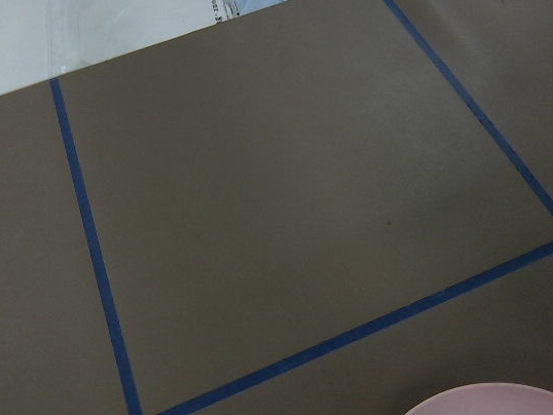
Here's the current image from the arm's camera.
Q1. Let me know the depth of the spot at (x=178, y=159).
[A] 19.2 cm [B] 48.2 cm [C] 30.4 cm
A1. B

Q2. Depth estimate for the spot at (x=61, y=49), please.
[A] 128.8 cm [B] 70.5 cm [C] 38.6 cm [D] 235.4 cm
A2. B

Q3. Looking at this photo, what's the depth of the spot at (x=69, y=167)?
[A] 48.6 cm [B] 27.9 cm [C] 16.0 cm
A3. A

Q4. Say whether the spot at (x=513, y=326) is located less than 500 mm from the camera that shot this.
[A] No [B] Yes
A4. B

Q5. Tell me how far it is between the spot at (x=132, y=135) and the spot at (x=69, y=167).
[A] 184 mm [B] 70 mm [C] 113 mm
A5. B

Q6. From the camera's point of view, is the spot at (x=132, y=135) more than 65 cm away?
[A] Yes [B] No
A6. B

